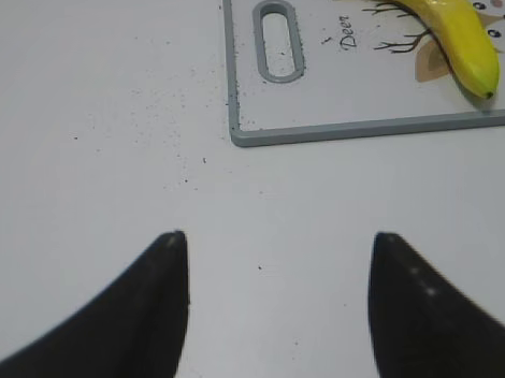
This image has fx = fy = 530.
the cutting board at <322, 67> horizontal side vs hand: Right
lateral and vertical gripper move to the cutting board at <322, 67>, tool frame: Right by 1.7 inches and down by 1.4 inches
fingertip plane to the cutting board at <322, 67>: 13.7 inches
